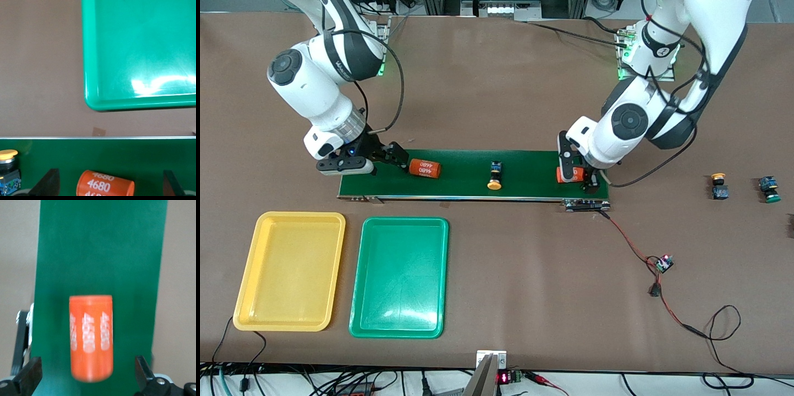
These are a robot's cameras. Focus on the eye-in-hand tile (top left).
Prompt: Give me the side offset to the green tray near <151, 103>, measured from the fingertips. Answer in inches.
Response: 2.4 in to the right.

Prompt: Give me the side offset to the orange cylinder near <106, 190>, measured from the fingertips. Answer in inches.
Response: 0.6 in to the left.

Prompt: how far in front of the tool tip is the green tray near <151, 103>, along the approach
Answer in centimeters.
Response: About 16.5 cm.

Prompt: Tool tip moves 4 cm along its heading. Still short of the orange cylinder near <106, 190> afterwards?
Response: Yes.

